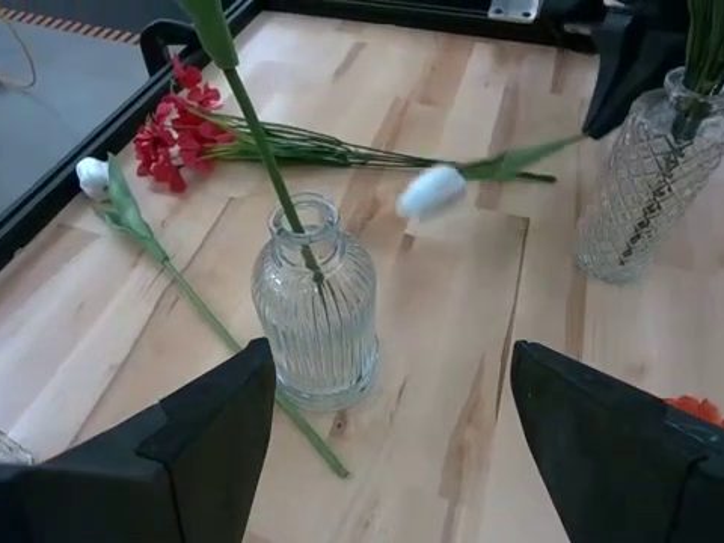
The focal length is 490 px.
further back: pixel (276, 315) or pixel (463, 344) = Pixel (463, 344)
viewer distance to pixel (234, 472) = 3.1 inches
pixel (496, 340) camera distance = 12.2 inches
